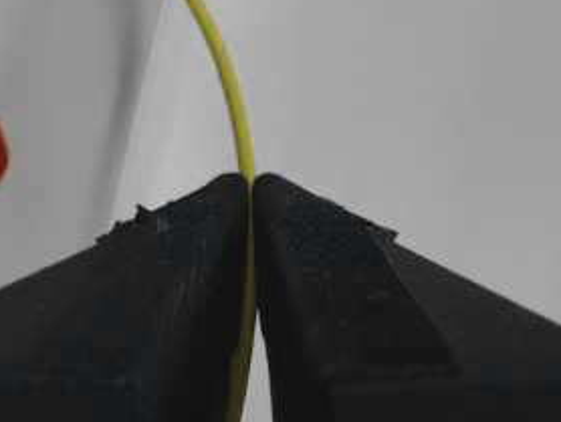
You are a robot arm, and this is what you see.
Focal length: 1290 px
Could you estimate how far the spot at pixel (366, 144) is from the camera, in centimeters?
~22.0 centimeters.
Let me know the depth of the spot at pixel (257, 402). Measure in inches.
~8.9 inches.
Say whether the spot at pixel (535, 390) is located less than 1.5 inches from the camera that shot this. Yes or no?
No.
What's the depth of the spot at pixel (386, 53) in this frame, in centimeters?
~21.7 centimeters.
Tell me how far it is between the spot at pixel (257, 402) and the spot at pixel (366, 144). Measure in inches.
~1.9 inches.
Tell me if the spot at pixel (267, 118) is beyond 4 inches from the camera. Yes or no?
Yes.
